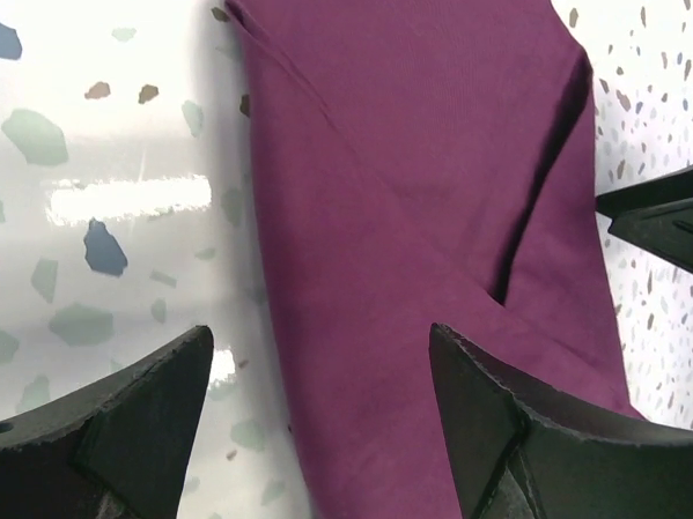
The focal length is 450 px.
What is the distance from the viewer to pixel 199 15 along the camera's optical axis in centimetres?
17.1

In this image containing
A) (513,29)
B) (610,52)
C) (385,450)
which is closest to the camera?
(385,450)

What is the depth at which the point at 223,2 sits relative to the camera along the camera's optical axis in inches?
6.76

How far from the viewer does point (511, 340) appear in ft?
0.931

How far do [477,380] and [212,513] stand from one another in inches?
6.03

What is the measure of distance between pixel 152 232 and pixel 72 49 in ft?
0.216

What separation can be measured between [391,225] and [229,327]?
9.0cm

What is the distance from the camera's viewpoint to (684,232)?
27.5 cm

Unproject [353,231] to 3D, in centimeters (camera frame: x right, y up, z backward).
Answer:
(0.3, 1.3, -20.7)

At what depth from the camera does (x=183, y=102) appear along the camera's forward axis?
171 millimetres

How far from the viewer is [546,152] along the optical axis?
31.8cm

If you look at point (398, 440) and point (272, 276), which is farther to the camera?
point (398, 440)

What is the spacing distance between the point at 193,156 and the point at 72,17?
0.189 feet

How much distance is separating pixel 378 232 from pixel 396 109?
2.63 inches

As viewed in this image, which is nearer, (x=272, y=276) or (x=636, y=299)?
(x=272, y=276)

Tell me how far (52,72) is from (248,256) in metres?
0.093

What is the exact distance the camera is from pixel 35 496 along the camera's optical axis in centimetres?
6.2

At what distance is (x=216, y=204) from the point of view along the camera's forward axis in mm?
181

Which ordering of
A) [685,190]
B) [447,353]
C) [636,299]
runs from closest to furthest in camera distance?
[447,353], [685,190], [636,299]

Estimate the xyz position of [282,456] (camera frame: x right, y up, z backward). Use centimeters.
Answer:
(-3.0, -9.3, -21.3)

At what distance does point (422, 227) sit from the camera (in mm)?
248

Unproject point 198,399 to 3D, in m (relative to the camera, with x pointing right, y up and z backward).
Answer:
(-0.044, -0.041, -0.132)

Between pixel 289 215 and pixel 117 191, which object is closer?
pixel 117 191
